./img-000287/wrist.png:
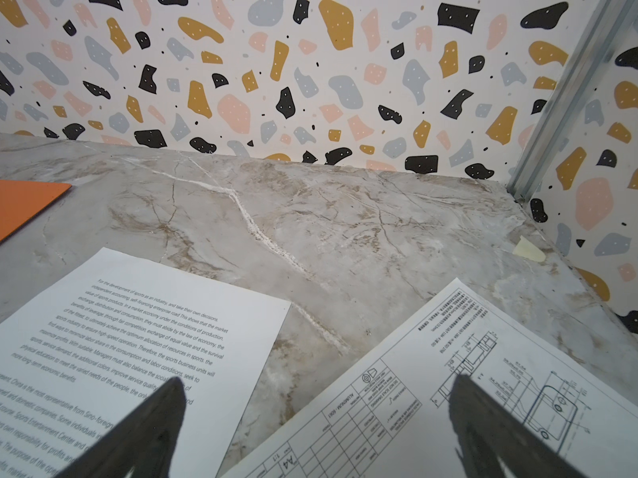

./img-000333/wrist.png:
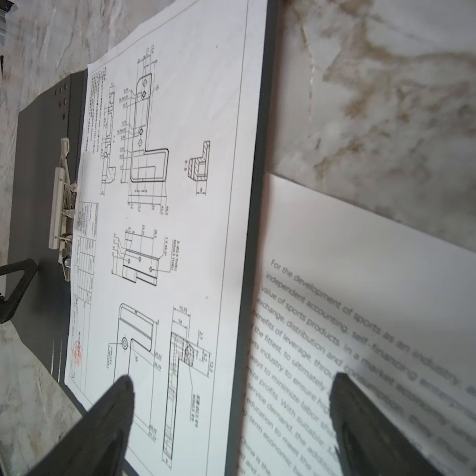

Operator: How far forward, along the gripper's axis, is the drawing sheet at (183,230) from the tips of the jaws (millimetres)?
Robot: 86
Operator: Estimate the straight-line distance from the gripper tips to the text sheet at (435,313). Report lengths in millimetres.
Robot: 72
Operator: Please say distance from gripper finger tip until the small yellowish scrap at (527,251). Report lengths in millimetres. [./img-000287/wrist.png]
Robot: 328
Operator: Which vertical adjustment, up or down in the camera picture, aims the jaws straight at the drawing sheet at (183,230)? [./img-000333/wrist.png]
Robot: up
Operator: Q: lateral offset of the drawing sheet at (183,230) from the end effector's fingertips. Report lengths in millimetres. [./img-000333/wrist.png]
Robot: left: 28
